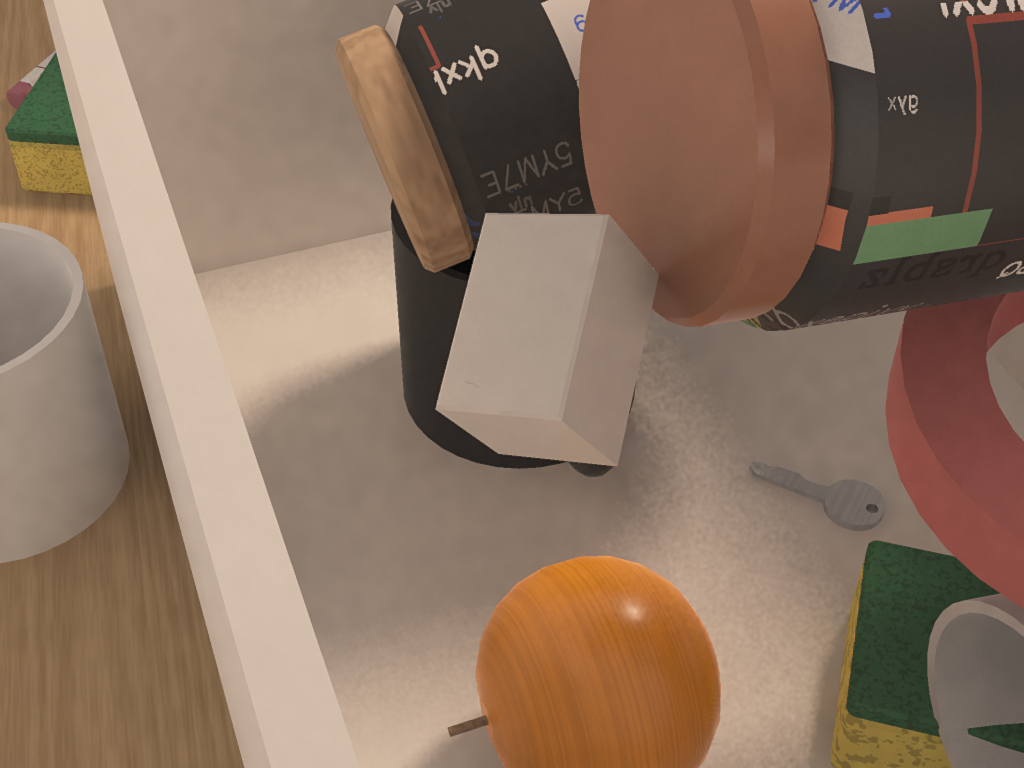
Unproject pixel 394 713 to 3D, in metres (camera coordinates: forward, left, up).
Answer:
(0.396, 0.033, -0.094)

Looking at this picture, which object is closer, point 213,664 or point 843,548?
point 213,664

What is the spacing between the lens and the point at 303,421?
0.480 metres

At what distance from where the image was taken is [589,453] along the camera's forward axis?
259 mm

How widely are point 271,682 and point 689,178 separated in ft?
0.466

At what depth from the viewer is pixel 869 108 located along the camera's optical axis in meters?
0.233

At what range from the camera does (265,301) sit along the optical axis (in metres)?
0.526

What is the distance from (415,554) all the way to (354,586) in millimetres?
22

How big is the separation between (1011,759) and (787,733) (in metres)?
0.063

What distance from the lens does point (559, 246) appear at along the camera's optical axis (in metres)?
0.254

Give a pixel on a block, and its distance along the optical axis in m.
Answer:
(550, 337), 0.248 m

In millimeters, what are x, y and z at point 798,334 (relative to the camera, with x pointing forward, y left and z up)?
(513, -106, 18)

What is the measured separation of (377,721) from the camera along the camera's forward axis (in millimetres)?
394

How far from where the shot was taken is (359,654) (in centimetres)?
41.0

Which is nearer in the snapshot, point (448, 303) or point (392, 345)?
point (448, 303)

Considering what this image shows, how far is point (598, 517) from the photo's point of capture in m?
0.449

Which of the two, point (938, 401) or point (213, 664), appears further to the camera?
point (213, 664)

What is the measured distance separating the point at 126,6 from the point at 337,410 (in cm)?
15.1
